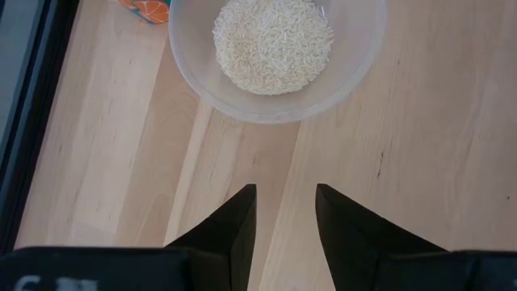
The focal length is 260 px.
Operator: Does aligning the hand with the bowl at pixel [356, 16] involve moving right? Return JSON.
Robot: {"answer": true}
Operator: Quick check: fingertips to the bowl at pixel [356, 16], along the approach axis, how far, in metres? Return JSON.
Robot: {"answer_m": 0.127}
